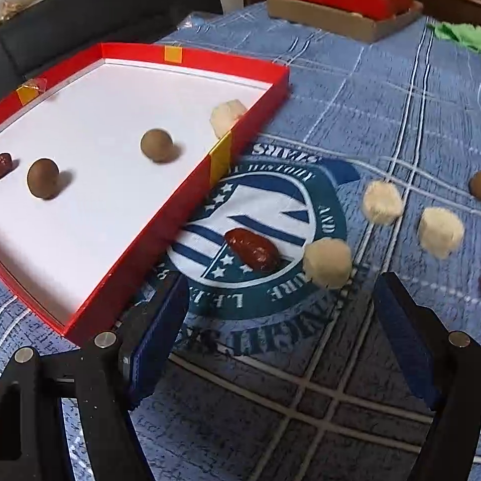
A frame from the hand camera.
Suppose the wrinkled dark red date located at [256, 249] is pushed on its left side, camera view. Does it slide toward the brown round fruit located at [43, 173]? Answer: no
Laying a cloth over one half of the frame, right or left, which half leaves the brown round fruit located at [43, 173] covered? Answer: left
